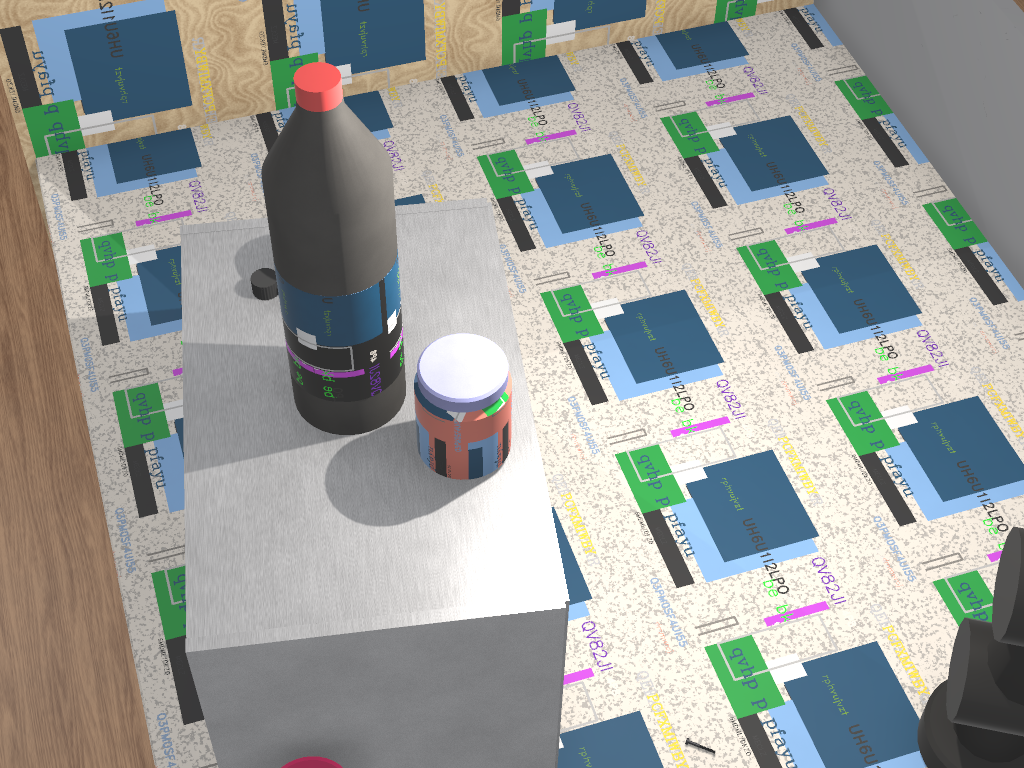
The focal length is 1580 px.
How far away does the jar at (x=463, y=406) sit from the point where this was shot in meters? No need to be exact.
1.1

The bottle at (x=336, y=260) or the cap at (x=264, y=284), which one's closer?
bottle

nearer the camera? point (x=794, y=554) or point (x=853, y=76)
point (x=794, y=554)

Compute the depth of point (x=326, y=351) in camera coordinates. Measure in meters. No need to be exact.
1.1

